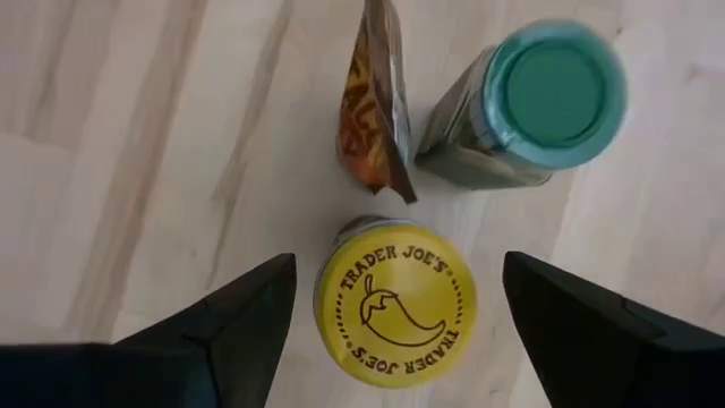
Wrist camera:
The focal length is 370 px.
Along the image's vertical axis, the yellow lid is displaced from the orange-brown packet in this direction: down.
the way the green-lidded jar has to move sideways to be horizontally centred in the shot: left.
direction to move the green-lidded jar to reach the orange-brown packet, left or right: left
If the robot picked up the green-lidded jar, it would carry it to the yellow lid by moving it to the left in the frame.
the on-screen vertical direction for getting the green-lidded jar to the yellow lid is down
